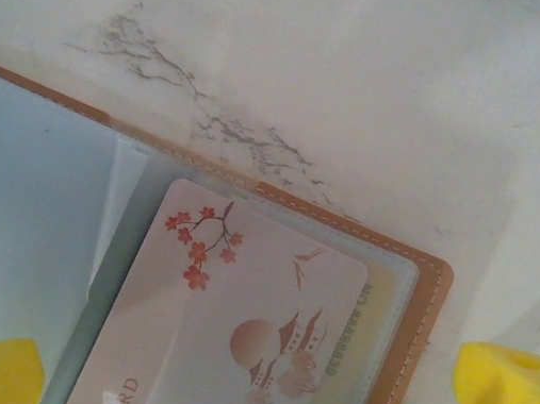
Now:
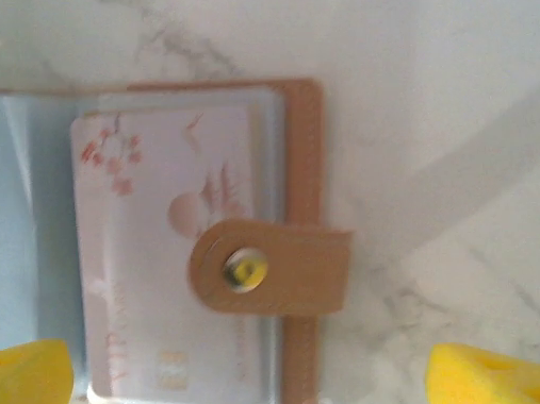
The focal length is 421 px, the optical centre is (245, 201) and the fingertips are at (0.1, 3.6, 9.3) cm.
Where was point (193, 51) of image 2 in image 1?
[258, 140]
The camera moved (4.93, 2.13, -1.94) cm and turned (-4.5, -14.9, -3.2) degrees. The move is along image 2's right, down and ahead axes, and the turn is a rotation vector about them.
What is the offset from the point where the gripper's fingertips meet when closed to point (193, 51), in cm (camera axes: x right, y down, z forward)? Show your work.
Same point in image 1: (258, 140)
Lens distortion: small
Without the rotation = (258, 140) rotated by (4.5, 14.9, 3.2) degrees = (377, 106)
Parallax in x = 377 - 193 = 184 px
Pixels from centre = 377 - 245 = 132 px
Depth = (focal length · move right - pixels from centre · move ahead) / parallax = (421 · 4.93 - 132 · (-1.94)) / 184 = (2075.53 - (-256.08)) / 184 = 2331.61 / 184 = 12.7 cm
Right of the camera = (x - centre x) · depth / focal length = (193 - 245) · 12.7 / 421 = -1.6 cm
Down from the camera = (y - centre y) · depth / focal length = (51 - 201) · 12.7 / 421 = -4.5 cm
Offset = (right, down, depth) - fingertips = (-1.6, -4.5, 12.7) - (0.1, 3.6, 9.3) = (-1.7, -8.1, 3.4) cm
If I closed now, would that point be between the fingertips? no
